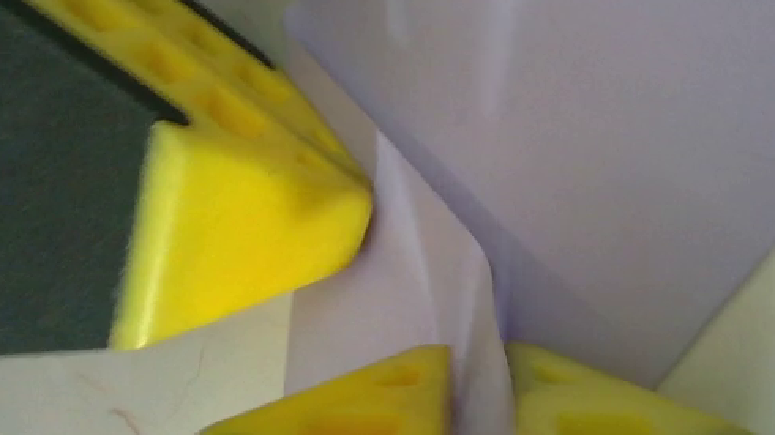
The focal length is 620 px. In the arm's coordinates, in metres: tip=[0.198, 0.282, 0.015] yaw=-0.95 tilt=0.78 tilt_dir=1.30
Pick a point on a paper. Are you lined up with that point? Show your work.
Paper: at (630, 44)
Going straight down, the gripper lands at: (477, 375)
Gap right in the picture ≈ 0.023 m
Gap up in the picture ≈ 0.050 m
Picture right, in the arm's axes = (cos(yaw), sin(yaw)) = (cos(-0.95), sin(-0.95)) = (0.582, -0.813)
Picture up, in the arm's axes = (-sin(yaw), cos(yaw)) = (0.813, 0.582)
Move = gap right × picture right + gap up × picture up = 0.023 × (0.582, -0.813) + 0.050 × (0.813, 0.582) = (0.054, 0.010) m
Goal = tip + move = (0.198, 0.282) + (0.054, 0.010) = (0.252, 0.292) m
Distance to move = √(0.054² + 0.010²) = 0.055 m
Lined up (within 0.02 m)? 0.055 ≥ 0.02, so no
